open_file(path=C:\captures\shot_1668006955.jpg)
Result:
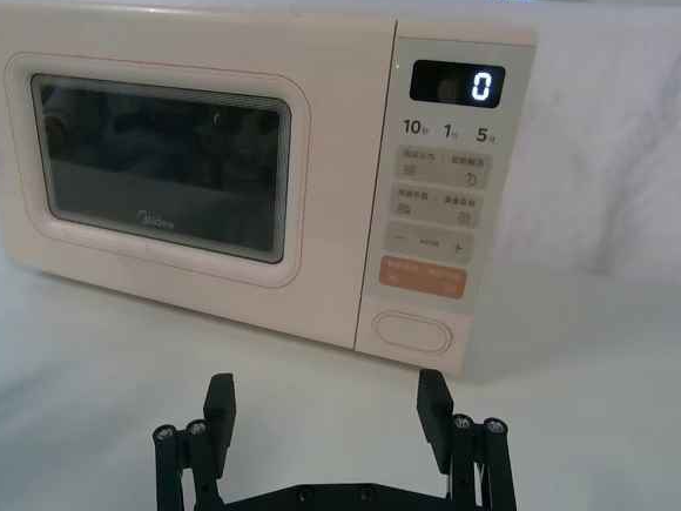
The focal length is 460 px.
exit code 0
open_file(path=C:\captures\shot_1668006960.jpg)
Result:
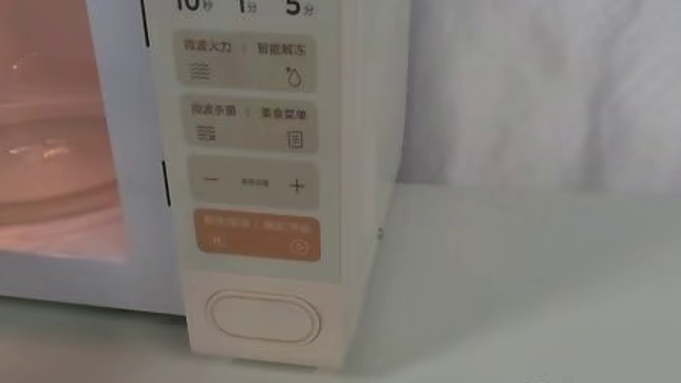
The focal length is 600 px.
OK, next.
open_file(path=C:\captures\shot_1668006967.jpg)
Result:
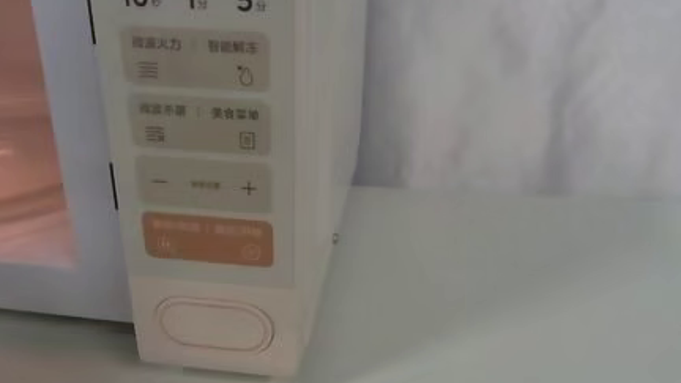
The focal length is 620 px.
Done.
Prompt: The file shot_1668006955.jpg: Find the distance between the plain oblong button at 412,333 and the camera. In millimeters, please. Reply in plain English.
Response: From where the picture was taken, the plain oblong button at 412,333 is about 341mm away.

